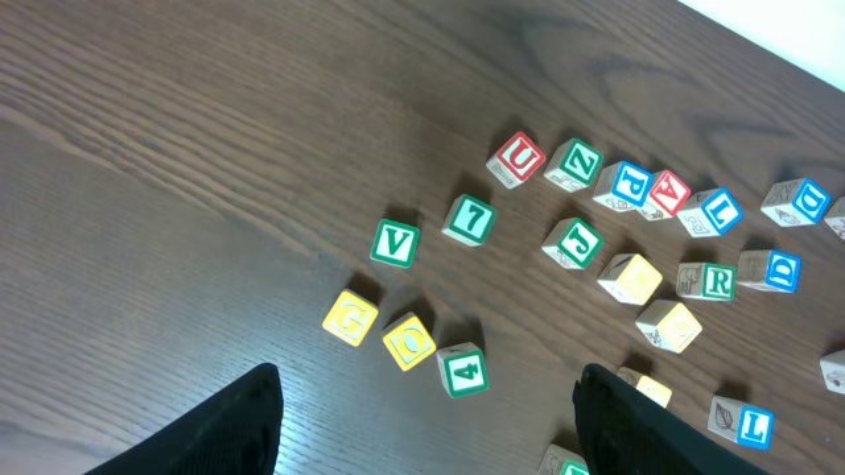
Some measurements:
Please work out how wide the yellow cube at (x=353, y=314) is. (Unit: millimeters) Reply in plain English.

I'd put it at 29mm.

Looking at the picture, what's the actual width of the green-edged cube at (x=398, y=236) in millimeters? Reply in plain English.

Around 30mm, I'd say.

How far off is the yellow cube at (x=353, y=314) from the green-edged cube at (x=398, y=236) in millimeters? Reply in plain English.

roughly 64mm

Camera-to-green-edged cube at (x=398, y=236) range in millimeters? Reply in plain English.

Looks like 313mm.

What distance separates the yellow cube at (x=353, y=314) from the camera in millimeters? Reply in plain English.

About 305mm.

